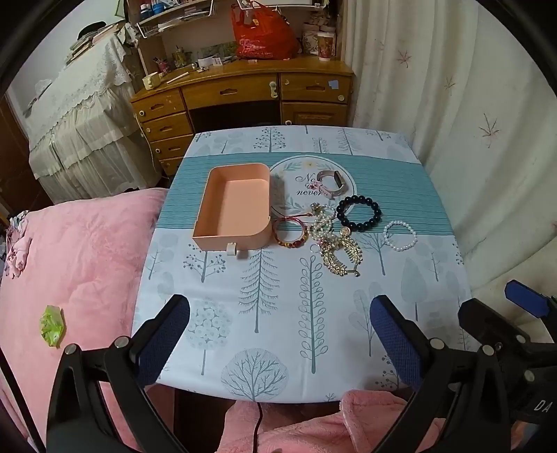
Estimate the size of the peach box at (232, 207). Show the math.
Actual size ≈ 13.6 cm
Edge pixels: (200, 208), (270, 206)
Size in the image = √((270 - 200)² + (208 - 206)²) = 70 px
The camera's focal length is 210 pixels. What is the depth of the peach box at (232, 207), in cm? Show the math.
Distance from the camera = focal length × actual size / size in the image = 210 × 13.6 / 70 = 40.8 cm
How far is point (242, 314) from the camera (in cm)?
31.9
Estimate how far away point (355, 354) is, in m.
0.275
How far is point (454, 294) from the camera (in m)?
0.299
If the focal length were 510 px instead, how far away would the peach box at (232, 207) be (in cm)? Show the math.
Distance from the camera = focal length × actual size / size in the image = 510 × 13.6 / 70 = 99.1 cm
